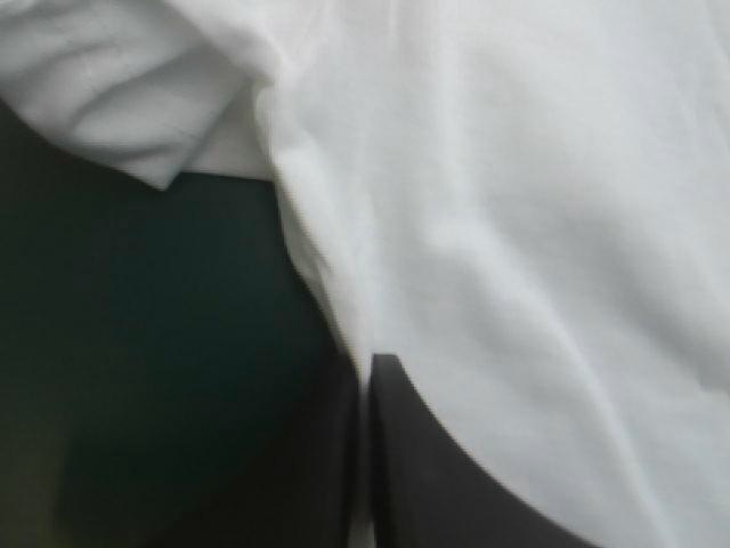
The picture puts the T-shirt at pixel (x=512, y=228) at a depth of 5 inches.
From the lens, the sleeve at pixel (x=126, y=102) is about 5 inches away.
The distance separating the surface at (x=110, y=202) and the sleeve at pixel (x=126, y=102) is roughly 1 inch.
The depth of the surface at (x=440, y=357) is 5 inches.
